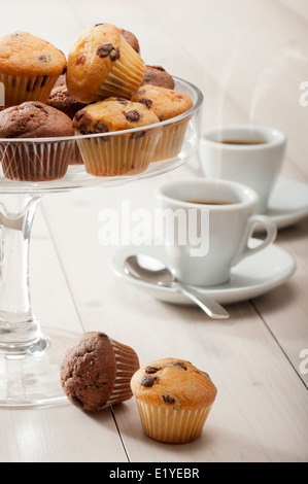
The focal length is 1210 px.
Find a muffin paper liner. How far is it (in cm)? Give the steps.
Position in the image: (118, 152)
Edges: (83, 160), (156, 145)
Apparent span = sqrt((156 - 83)**2 + (160 - 145)**2) = 75 px
Real span ~ 4.2 cm
Depth = focal length * real span / apparent span = 1210 * 4.2 / 75 = 67.8 cm
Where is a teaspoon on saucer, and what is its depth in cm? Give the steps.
Position in the image: (169, 280)
Edges: (127, 257), (228, 315)
Apparent span = sqrt((228 - 127)**2 + (315 - 257)**2) = 116 px
Real span ~ 8.3 cm
Depth = focal length * real span / apparent span = 1210 * 8.3 / 116 = 86.6 cm
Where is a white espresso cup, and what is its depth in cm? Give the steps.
Position in the image: (209, 228)
Edges: (167, 257), (257, 196)
Apparent span = sqrt((257 - 167)**2 + (257 - 196)**2) = 109 px
Real span ~ 7.6 cm
Depth = focal length * real span / apparent span = 1210 * 7.6 / 109 = 84.4 cm
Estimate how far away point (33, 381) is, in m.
0.751
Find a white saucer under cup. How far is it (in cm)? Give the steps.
Position in the image: (229, 292)
Edges: (115, 274), (293, 274)
Apparent span = 293 - 115 = 178 px
Real span ~ 12.7 cm
Depth = focal length * real span / apparent span = 1210 * 12.7 / 178 = 86.3 cm
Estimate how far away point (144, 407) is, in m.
0.679
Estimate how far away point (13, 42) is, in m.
0.703
